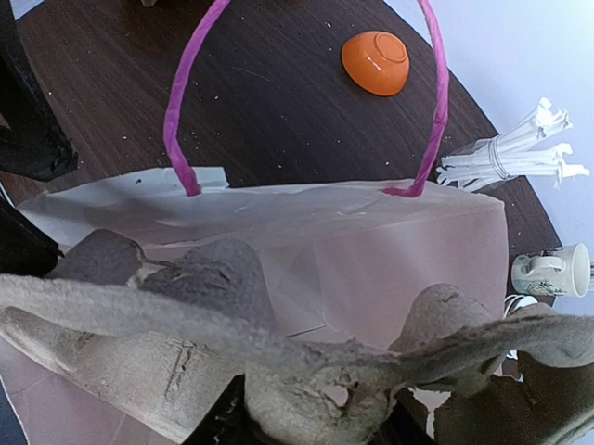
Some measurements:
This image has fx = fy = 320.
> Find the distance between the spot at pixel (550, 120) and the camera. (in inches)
9.9 in
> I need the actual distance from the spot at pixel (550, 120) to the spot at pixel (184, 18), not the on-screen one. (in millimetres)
494 mm
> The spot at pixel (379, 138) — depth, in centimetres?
44.1 cm
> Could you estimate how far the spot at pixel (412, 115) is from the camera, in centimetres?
47.1 cm
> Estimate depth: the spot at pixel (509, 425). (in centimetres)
7.6 cm
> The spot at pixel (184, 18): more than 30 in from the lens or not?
no
